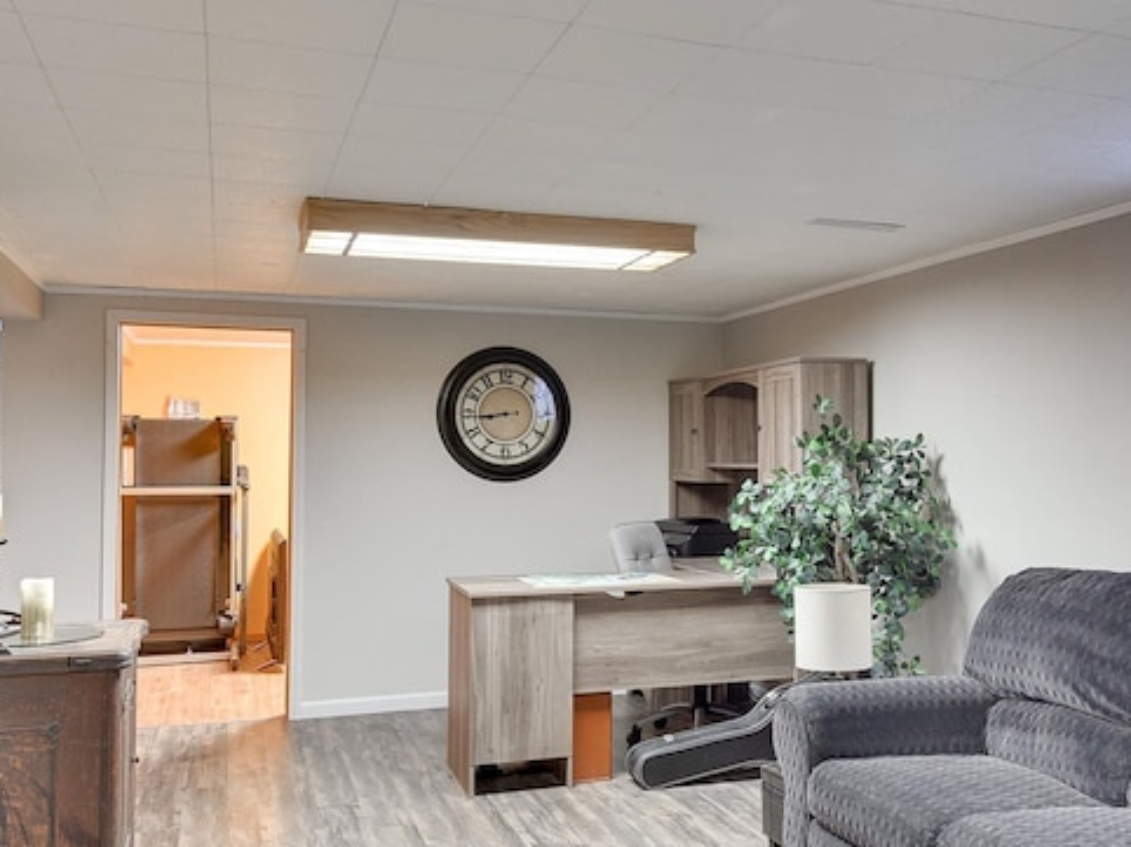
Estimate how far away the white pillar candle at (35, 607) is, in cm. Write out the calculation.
Edges: (37, 577), (37, 645)
True size ≈ 19.3 cm
Size in pixels = 645 - 577 = 68 px
Focal length ≈ 1090 px
Depth = focal length × true size / size in pixels = 1090 × 19.3 / 68 = 309.4 cm
